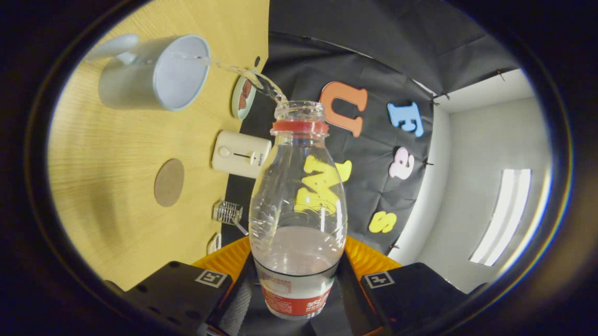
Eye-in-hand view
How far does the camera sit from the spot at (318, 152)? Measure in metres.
0.089
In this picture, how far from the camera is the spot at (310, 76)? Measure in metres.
0.786
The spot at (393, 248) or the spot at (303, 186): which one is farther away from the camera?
spot at (393, 248)
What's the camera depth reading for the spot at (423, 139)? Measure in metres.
1.095
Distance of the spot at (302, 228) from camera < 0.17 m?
Yes.
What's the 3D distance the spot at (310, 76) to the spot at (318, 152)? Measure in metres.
0.883
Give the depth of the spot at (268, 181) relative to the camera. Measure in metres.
0.087
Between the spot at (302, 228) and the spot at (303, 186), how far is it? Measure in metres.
0.024
